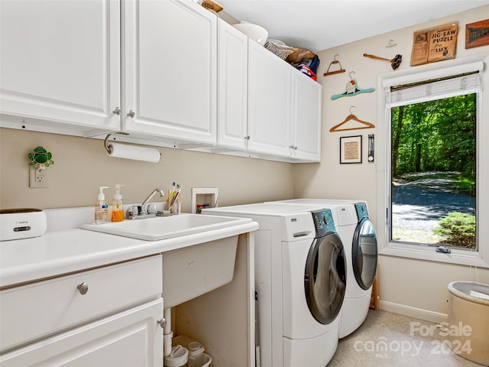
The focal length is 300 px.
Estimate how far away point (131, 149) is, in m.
1.60
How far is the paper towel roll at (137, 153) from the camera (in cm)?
156.8
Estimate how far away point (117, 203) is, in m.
1.53
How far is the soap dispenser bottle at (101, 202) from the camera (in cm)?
146.3
